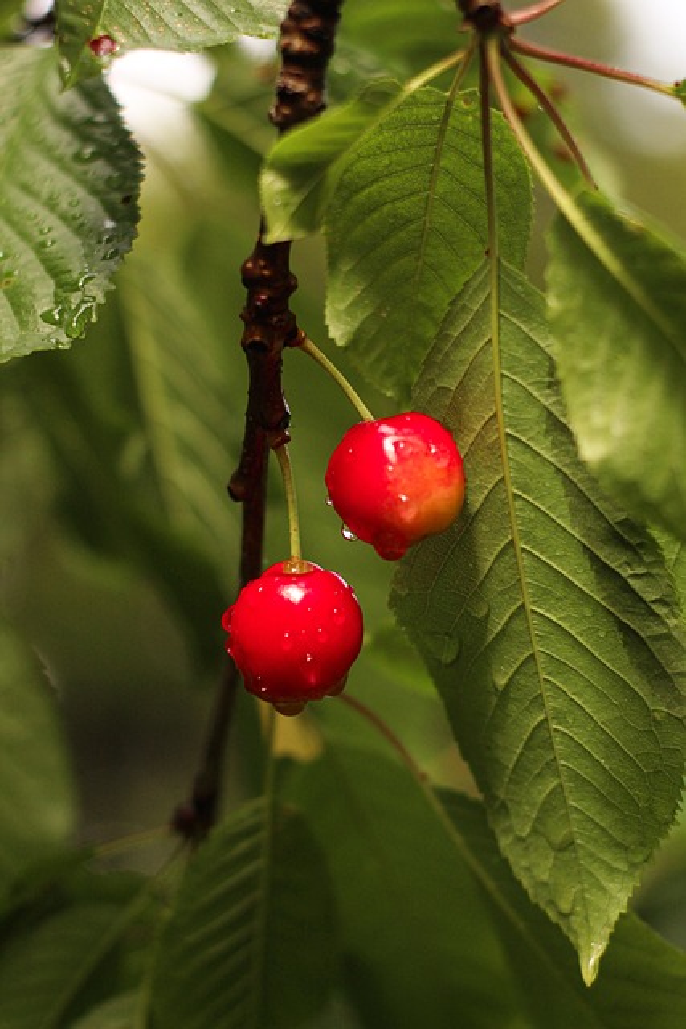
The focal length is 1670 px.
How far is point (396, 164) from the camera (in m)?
0.247
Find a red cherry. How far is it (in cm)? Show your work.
Pixel: (294, 634)
Edges: (278, 709), (310, 561)
Apparent span = sqrt((310 - 278)**2 + (709 - 561)**2) = 151 px
True span ~ 2.1 cm
Distance = focal length * true span / apparent span = 1670 * 2.1 / 151 = 23.2 cm
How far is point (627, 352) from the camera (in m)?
0.216
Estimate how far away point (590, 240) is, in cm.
22.2
